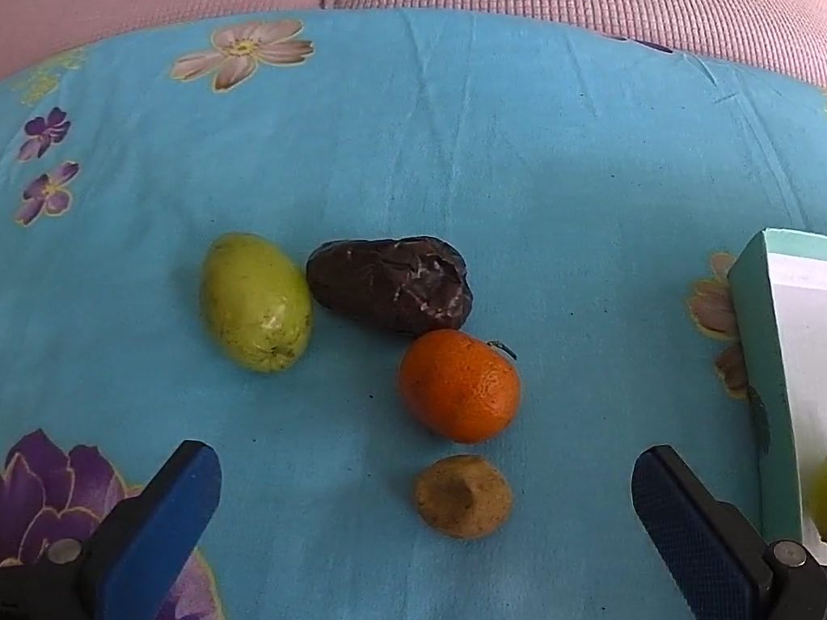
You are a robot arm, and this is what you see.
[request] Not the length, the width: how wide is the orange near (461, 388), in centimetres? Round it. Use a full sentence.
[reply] The orange near (461, 388) is roughly 3 centimeters across.
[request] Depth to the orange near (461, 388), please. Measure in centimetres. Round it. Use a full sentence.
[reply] The distance between the camera and the orange near (461, 388) comes out to 13 centimeters.
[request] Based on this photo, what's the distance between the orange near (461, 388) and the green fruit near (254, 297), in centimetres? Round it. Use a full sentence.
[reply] Measured in 3D, the distance from the orange near (461, 388) to the green fruit near (254, 297) is 7 centimeters.
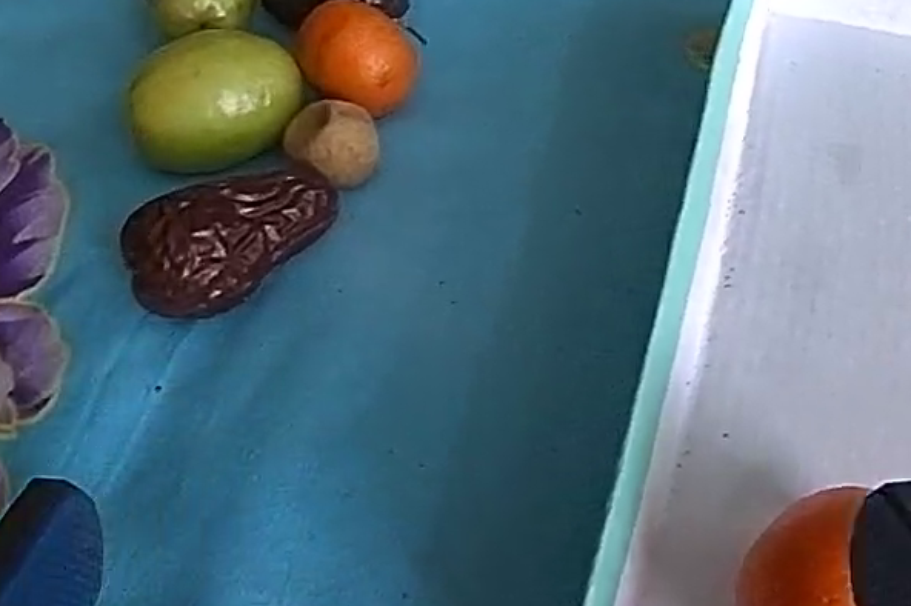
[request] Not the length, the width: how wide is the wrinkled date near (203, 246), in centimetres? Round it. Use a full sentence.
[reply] The wrinkled date near (203, 246) is roughly 3 centimeters across.
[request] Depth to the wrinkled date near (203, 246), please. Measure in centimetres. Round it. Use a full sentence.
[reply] The distance between the camera and the wrinkled date near (203, 246) comes out to 21 centimeters.
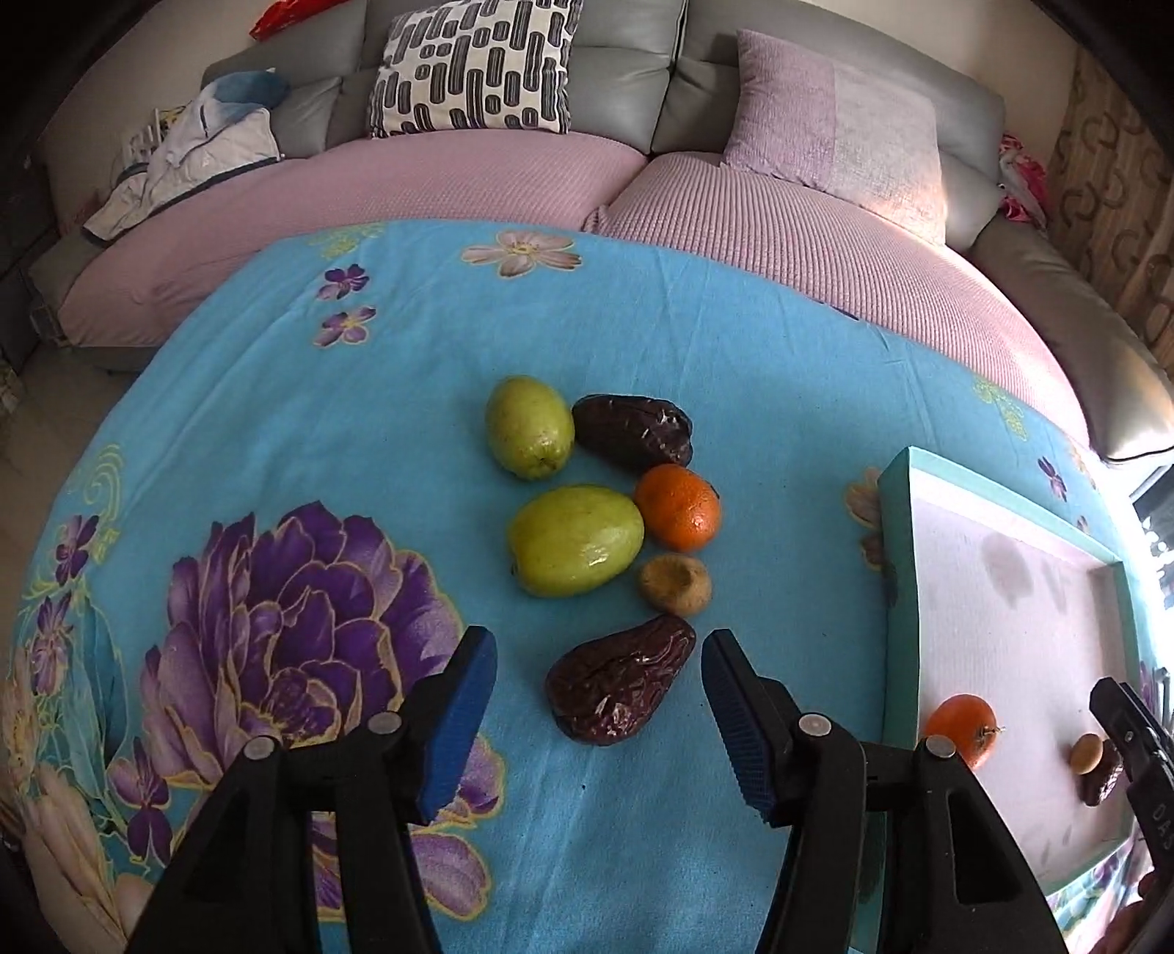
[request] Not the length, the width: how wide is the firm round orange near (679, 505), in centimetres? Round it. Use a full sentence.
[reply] The firm round orange near (679, 505) is roughly 3 centimeters across.
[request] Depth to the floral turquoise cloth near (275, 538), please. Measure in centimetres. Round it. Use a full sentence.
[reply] The distance between the camera and the floral turquoise cloth near (275, 538) comes out to 16 centimeters.
